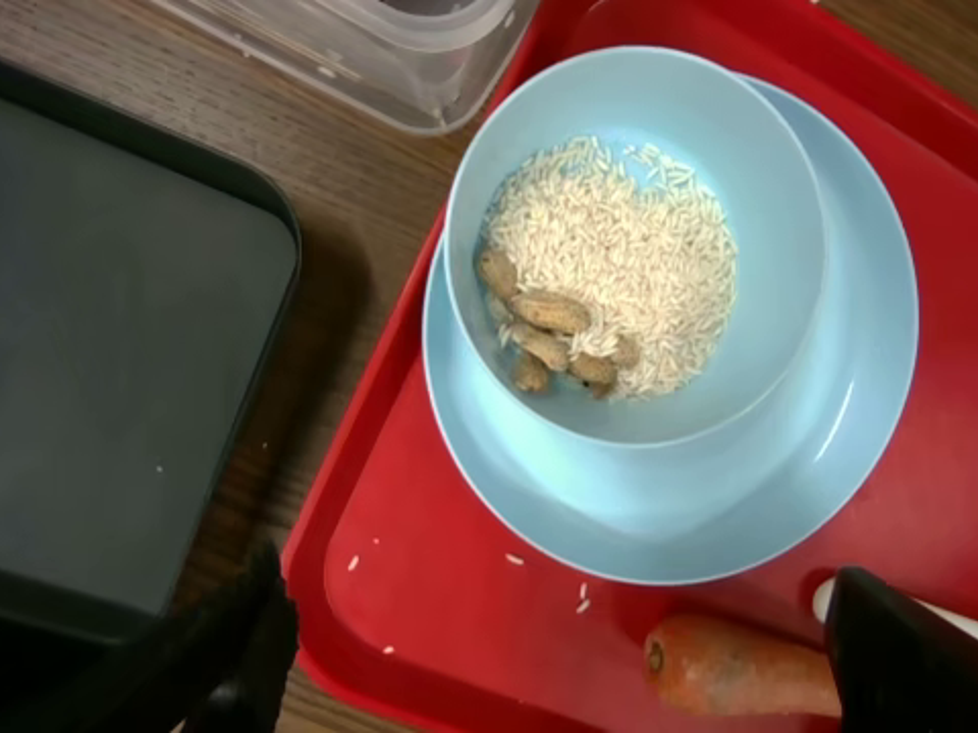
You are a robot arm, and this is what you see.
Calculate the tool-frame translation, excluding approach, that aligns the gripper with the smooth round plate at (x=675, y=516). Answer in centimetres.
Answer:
You'd move 4.6 centimetres right and 9.6 centimetres down.
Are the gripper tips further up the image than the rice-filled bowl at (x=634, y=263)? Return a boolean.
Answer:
False.
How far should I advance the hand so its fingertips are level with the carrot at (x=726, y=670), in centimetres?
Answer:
Still 9.6 centimetres.
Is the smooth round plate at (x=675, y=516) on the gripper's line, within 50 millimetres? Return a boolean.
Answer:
False
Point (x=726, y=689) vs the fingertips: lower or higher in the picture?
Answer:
Point (x=726, y=689) is lower in the picture.
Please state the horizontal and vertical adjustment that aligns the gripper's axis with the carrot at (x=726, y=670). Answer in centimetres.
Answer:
Go 6.1 centimetres right and 13.2 centimetres down.
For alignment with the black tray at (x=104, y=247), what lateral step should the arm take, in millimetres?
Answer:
From here, 154 millimetres left.
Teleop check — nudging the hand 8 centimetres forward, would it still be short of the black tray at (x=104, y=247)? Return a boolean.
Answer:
True
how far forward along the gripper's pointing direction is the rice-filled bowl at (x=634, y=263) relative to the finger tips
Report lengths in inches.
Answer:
6.1 inches from the fingertips.
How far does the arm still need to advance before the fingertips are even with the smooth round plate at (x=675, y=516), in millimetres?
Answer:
Close to 139 millimetres.
